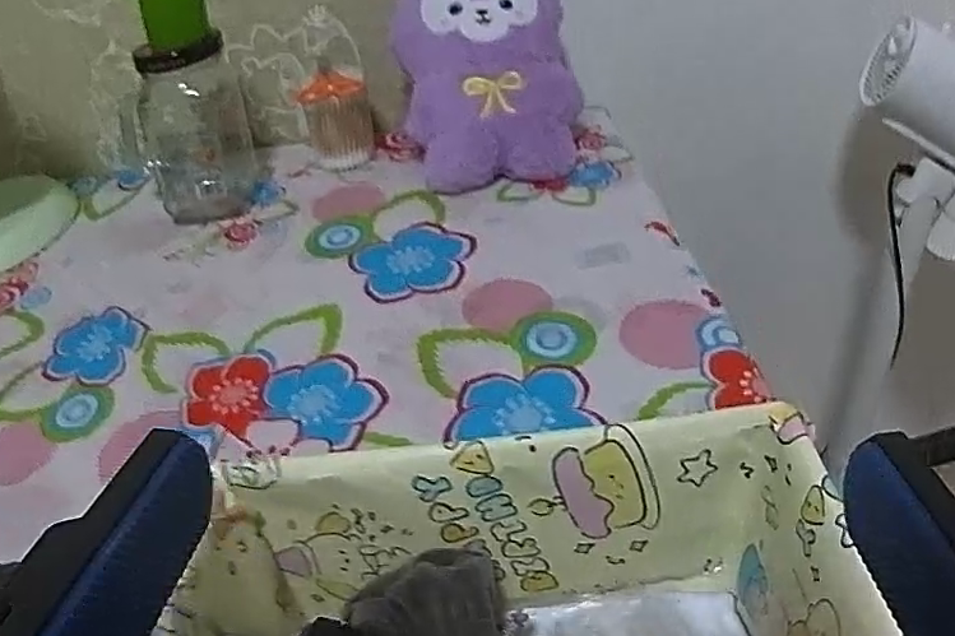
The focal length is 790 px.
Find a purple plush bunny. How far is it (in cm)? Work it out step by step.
Pixel: (488, 65)
Edges: (403, 70), (566, 50)
Apparent size = √((566 - 403)² + (70 - 50)²) = 164 px
Real size ≈ 12.9 cm
Depth = focal length · real size / apparent size = 790 · 12.9 / 164 = 62.1 cm
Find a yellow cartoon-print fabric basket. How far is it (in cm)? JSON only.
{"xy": [801, 632], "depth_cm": 20.2}
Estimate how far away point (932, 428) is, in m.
1.105
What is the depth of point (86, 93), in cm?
65.6
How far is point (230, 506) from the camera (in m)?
0.228
